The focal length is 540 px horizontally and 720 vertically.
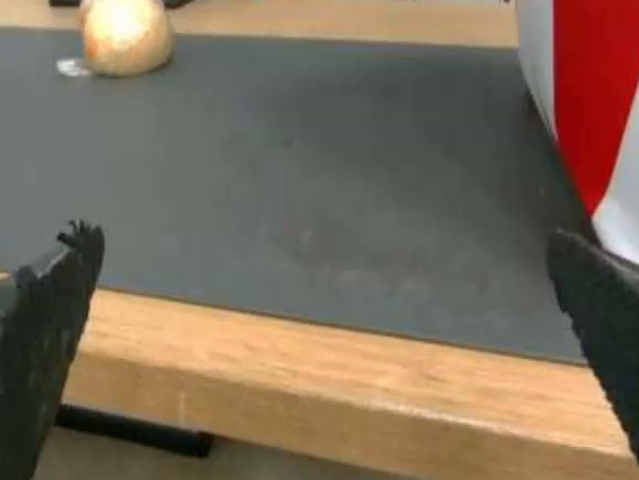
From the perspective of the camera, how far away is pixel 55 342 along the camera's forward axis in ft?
0.324

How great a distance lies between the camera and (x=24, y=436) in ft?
0.285

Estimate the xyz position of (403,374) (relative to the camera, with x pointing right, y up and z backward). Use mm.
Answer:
(33, -41, -219)

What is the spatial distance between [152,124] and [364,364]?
0.245 meters

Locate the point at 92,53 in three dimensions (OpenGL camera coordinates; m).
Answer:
(-0.199, 0.123, -0.459)

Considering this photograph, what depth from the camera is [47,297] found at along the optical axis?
3.81 inches

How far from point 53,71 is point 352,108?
0.961ft

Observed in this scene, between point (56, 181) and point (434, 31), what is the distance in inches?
17.06

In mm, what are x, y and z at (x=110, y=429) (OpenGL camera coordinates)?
(-492, -333, -1227)

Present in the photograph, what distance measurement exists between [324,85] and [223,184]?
162 mm

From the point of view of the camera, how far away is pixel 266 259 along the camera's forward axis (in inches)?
10.53

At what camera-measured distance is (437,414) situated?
20.7 centimetres

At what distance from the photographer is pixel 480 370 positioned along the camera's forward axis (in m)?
0.220

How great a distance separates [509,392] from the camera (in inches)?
8.39

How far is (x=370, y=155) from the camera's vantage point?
0.352m

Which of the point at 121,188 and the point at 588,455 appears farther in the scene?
the point at 121,188

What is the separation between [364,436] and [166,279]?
10.9cm

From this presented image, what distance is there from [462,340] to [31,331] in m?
0.178

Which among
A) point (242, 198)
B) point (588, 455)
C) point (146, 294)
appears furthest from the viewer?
point (242, 198)

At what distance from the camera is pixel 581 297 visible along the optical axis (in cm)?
11.9

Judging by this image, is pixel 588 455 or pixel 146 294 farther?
pixel 146 294

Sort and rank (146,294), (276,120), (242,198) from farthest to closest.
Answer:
(276,120) > (242,198) > (146,294)

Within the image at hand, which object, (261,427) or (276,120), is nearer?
(261,427)
